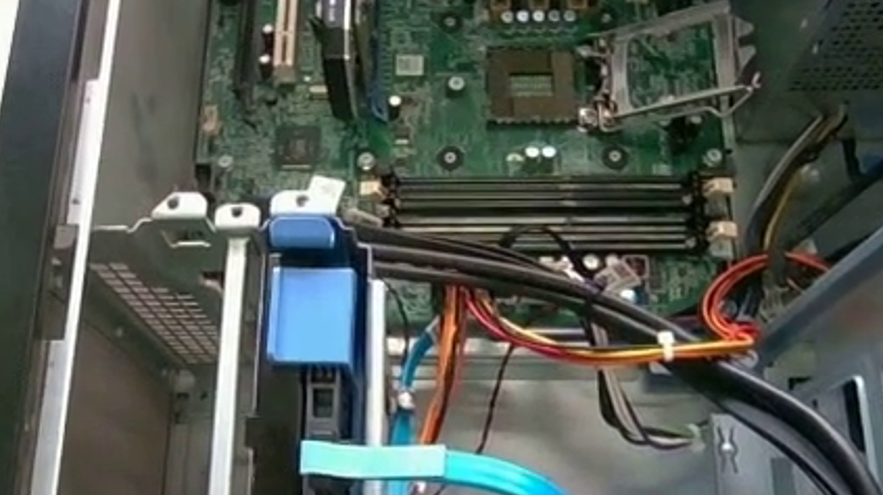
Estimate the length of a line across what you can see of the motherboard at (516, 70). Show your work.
Physical size: about 25.3 cm
Edge pixels: (210, 41), (748, 93)
Apparent size = sqrt((748 - 210)^2 + (93 - 41)^2) = 541 px
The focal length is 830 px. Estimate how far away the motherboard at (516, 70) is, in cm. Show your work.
Depth = focal length * physical size / apparent size = 830 * 25.3 / 541 = 38.8 cm
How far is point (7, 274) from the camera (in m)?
0.209
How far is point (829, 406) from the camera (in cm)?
27.8
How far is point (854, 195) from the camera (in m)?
0.343
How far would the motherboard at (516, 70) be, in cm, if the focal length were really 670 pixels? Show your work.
Depth = focal length * physical size / apparent size = 670 * 25.3 / 541 = 31.3 cm
